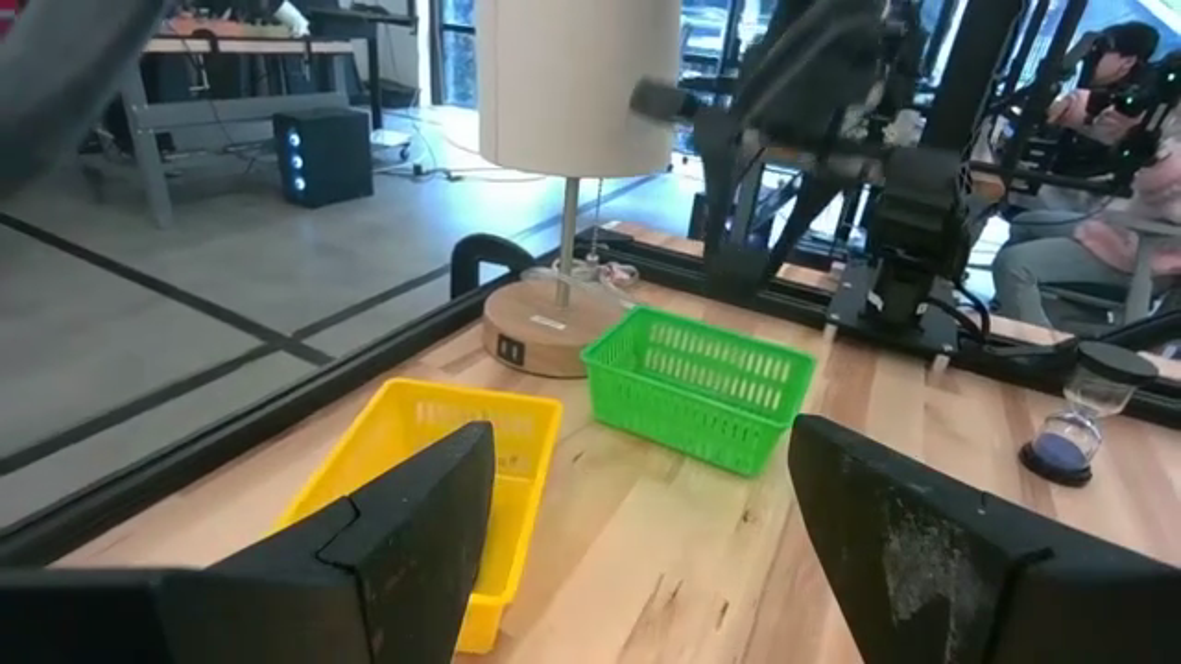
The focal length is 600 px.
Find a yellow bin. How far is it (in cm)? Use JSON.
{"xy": [416, 412], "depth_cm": 37.3}
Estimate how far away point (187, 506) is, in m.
0.344
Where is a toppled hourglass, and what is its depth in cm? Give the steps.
Location: (1113, 369)
Opposite edges: (1051, 479), (1124, 349)
Apparent size = √((1124 − 1051)² + (479 − 349)²) = 149 px
True size ≈ 10.6 cm
Distance from the camera = focal length × true size / apparent size = 600 × 10.6 / 149 = 42.7 cm
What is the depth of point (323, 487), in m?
0.301
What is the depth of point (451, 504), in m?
0.082
